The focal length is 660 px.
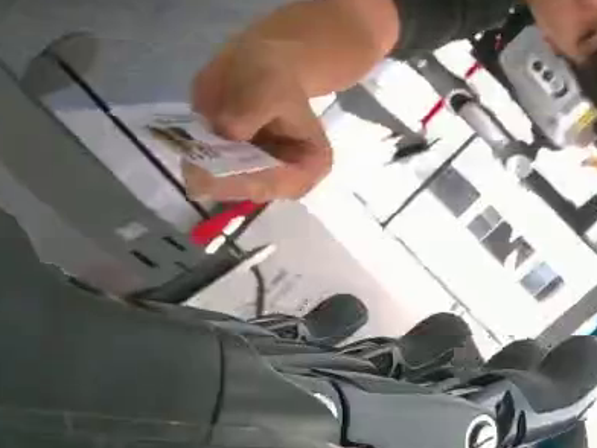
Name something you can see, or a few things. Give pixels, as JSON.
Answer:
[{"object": "card", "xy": [204, 144]}]

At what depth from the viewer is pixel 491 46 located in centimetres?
182.7

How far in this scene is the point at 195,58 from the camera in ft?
10.21

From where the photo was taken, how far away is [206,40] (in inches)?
120.44

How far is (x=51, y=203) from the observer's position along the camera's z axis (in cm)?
122.9

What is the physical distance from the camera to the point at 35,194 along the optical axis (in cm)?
122.3
